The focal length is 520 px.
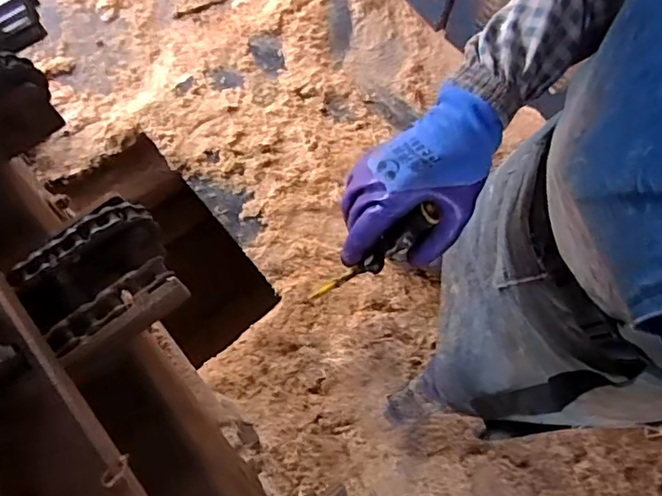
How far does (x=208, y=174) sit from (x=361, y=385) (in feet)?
2.318

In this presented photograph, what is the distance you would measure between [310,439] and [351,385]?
0.166m

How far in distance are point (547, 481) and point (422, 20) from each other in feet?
4.434

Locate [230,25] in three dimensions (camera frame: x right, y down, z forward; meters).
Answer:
(-0.315, -0.698, 1.685)

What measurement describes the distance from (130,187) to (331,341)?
777 mm

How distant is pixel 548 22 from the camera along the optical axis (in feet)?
1.317

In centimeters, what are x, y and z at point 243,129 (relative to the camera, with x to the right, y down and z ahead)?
(-25.0, -34.0, 152.6)

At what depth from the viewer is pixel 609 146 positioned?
10.32 inches

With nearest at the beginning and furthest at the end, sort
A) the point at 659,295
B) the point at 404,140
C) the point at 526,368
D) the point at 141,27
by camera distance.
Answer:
the point at 659,295, the point at 404,140, the point at 526,368, the point at 141,27

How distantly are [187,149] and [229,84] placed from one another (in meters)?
0.249

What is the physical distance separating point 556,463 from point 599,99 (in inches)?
47.91

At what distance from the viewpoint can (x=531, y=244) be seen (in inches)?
18.14

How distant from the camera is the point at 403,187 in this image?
1.318 ft

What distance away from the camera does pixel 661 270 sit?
218mm

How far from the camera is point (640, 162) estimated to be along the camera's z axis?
22.9 centimetres

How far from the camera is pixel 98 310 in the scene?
1.633ft

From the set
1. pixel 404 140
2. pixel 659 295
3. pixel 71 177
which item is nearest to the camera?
pixel 659 295

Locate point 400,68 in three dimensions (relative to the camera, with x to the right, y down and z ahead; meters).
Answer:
(0.210, -0.541, 1.611)

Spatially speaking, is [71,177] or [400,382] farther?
[71,177]

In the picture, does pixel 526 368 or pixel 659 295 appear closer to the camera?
pixel 659 295

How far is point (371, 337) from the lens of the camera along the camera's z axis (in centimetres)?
132.3

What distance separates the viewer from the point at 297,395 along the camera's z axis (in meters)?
1.276

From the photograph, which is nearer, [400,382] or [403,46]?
[400,382]
